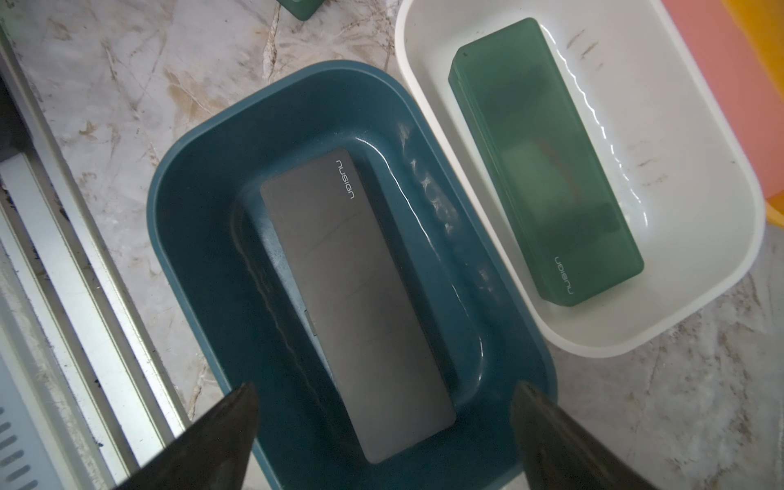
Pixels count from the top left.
Estimate the matte black case at x=361, y=306's real width, not how big it looks in the image. (in m)
Answer:
~0.069 metres
What would a ruler say the matte black case at x=361, y=306 is, lengthwise? (in m)
Answer:
~0.196 metres
